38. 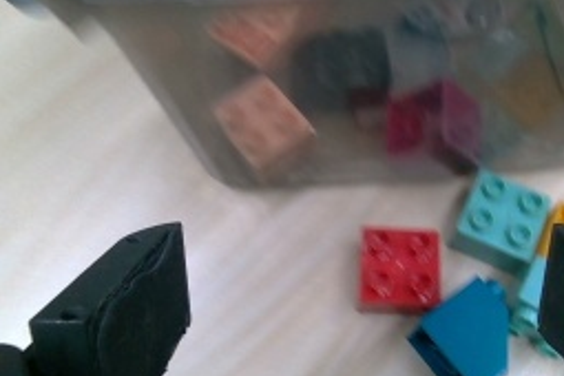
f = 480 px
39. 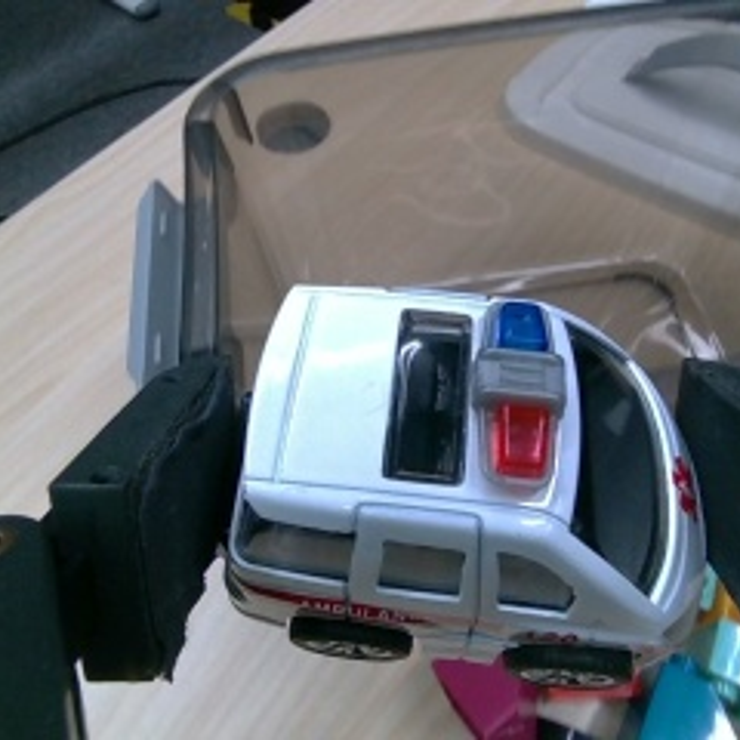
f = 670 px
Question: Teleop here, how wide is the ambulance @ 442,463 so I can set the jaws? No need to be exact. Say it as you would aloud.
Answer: fifty-seven millimetres

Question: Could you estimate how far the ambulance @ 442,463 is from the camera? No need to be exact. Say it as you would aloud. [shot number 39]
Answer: eighty millimetres

